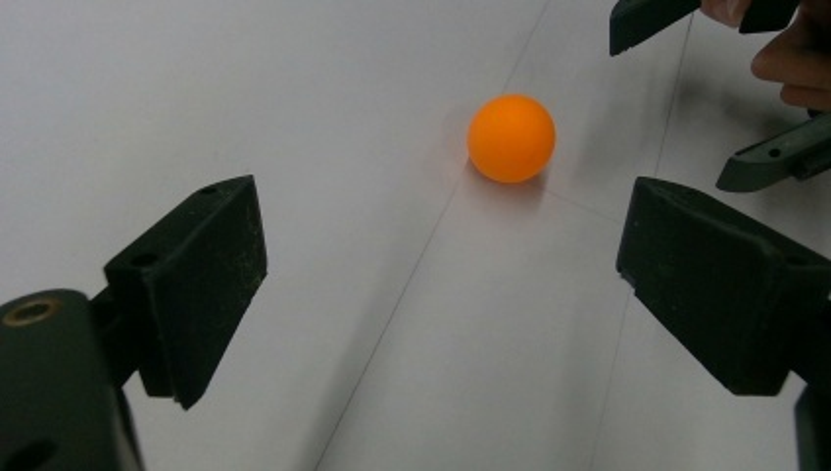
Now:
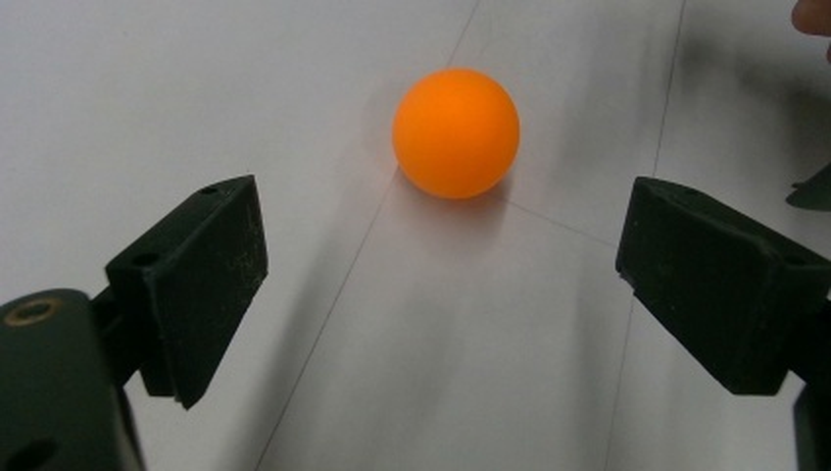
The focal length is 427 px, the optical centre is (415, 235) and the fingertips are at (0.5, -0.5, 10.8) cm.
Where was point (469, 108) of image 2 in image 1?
[520, 122]
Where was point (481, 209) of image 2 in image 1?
[526, 192]
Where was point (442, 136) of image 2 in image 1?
[504, 136]
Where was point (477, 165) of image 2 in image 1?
[526, 156]
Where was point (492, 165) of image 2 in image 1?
[535, 160]
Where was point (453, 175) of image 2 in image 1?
[510, 163]
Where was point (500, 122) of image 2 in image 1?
[542, 132]
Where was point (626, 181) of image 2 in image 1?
[630, 180]
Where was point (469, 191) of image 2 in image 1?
[518, 177]
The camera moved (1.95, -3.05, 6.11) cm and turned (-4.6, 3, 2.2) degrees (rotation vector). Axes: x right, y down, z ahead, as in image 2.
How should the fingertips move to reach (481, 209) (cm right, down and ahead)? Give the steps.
In image 1: (526, 192)
Lens distortion: small
With the camera's turn undone = (526, 192) rotated by (4.6, -3, -2.2) degrees = (501, 154)
Shift in y = 154 - 209 = -55 px
Pixels from centre = 154 - 235 = -81 px
Depth = (focal length * move down - pixels from centre * move ahead) / shift = (427 * (-3.05) - (-81) * 6.11) / (-55) = (-1302.35 - (-494.91)) / (-55) = -807.44 / (-55) = 14.7 cm
Right of the camera = (x - centre x) * depth / focal length = (481 - 415) * 14.7 / 427 = 2.3 cm
Down from the camera = (y - centre y) * depth / focal length = (209 - 235) * 14.7 / 427 = -0.9 cm
From the fingertips = (right, down, depth) - fingertips = (2.3, -0.9, 14.7) - (0.5, -0.5, 10.8) = (1.8, -0.4, 3.9) cm
Between the fingers? no
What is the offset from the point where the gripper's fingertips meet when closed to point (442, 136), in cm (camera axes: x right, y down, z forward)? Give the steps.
In image 1: (504, 136)
Lens distortion: small
With the camera's turn undone = (504, 136) rotated by (4.6, -3, -2.2) degrees = (478, 97)
Shift in y = 97 - 136 = -39 px
Pixels from centre = 97 - 235 = -138 px
Depth = (focal length * move down - pixels from centre * move ahead) / shift = (427 * (-3.05) - (-138) * 6.11) / (-39) = (-1302.35 - (-843.18)) / (-39) = -459.17 / (-39) = 11.8 cm
Right of the camera = (x - centre x) * depth / focal length = (442 - 415) * 11.8 / 427 = 0.7 cm
Down from the camera = (y - centre y) * depth / focal length = (136 - 235) * 11.8 / 427 = -2.7 cm
From the fingertips = (right, down, depth) - fingertips = (0.7, -2.7, 11.8) - (0.5, -0.5, 10.8) = (0.2, -2.2, 1.0) cm
Between the fingers? no
